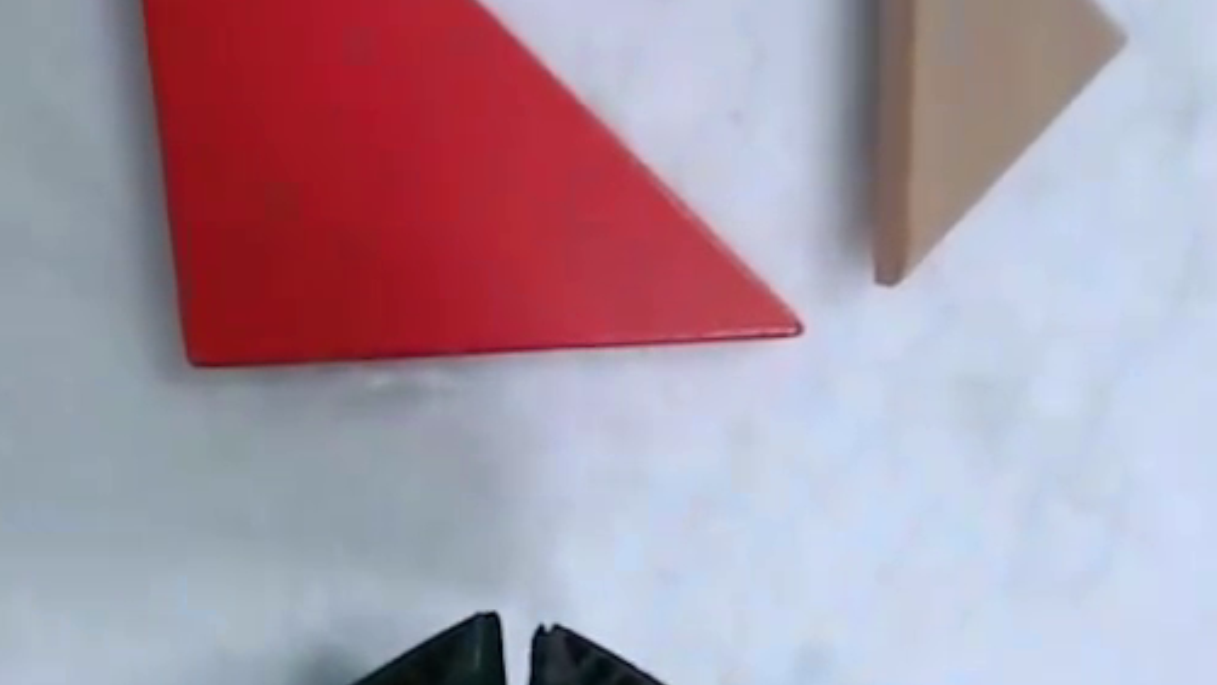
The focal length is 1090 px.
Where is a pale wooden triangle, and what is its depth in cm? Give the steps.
Pixel: (972, 78)
Opposite edges: (875, 96), (1072, 101)
Apparent size = √((1072 - 875)² + (101 - 96)²) = 197 px
Actual size ≈ 2.0 cm
Distance = focal length · actual size / apparent size = 1090 · 2.0 / 197 = 11.1 cm
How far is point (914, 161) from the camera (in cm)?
11.4
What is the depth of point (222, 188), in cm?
11.1
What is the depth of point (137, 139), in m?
0.12
